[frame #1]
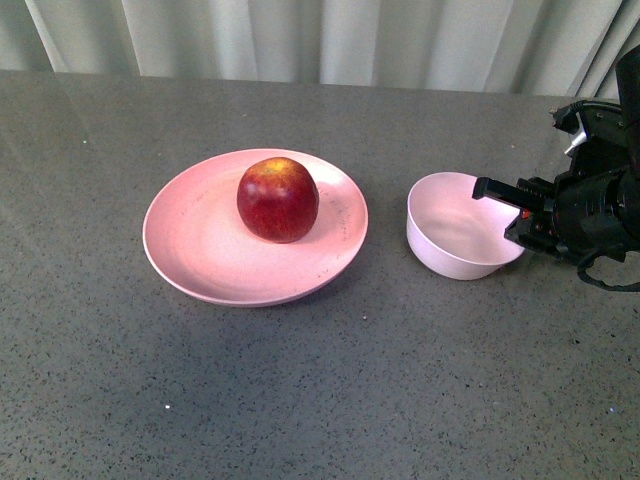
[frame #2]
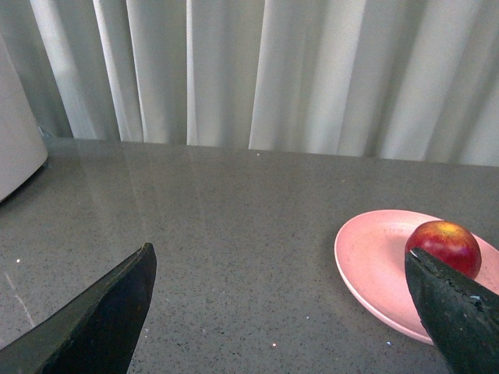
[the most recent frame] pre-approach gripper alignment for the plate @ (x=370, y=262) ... Right: 15.7 centimeters, down: 22.4 centimeters.
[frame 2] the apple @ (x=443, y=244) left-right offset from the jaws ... Right: 21.5 centimeters.
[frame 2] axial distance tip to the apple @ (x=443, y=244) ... 20.0 centimeters.
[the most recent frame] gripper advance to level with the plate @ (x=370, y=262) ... 23.9 centimeters.
